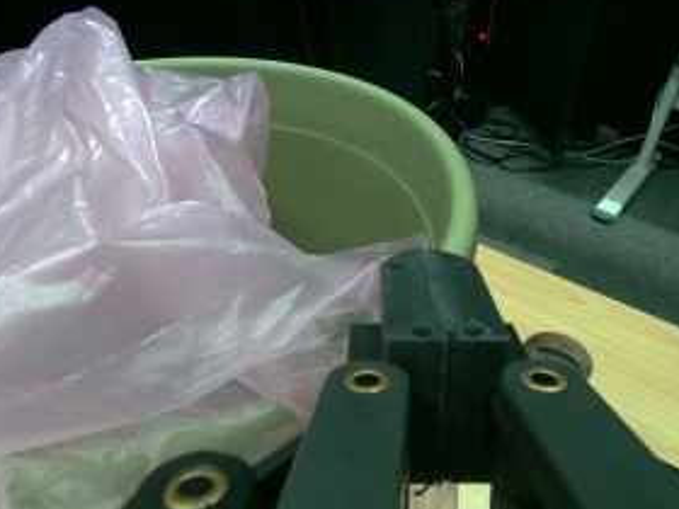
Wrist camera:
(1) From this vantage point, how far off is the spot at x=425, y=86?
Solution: Estimated at 1.64 m.
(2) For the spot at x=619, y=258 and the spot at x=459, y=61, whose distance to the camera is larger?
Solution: It's the spot at x=459, y=61.
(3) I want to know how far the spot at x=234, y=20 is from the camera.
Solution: 1.41 m, roughly.
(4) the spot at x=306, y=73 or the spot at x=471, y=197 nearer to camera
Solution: The spot at x=471, y=197, it seems.
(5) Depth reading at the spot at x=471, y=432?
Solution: Maybe 0.08 m.
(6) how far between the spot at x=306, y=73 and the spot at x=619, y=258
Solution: Just about 1.43 m.
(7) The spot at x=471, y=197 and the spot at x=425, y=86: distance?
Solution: That's roughly 1.57 m.
